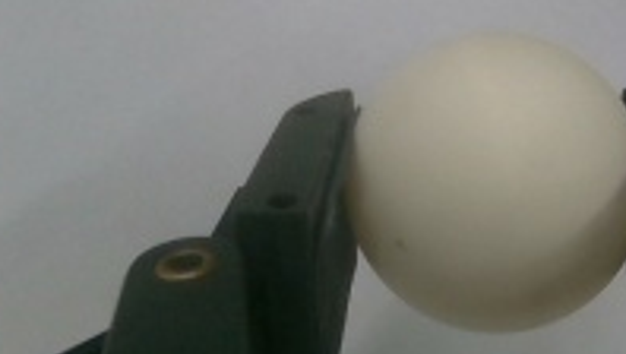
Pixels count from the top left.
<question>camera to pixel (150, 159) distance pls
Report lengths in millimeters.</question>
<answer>Roughly 171 millimeters.</answer>
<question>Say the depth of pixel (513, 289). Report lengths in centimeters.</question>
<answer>Roughly 7.2 centimeters.</answer>
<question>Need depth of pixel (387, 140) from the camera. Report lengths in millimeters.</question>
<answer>Roughly 78 millimeters.</answer>
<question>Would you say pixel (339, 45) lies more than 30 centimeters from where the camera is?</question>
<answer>No.</answer>
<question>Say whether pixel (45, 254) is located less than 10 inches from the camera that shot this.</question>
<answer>Yes.</answer>
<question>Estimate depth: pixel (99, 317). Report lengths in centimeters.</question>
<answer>Roughly 15.4 centimeters.</answer>
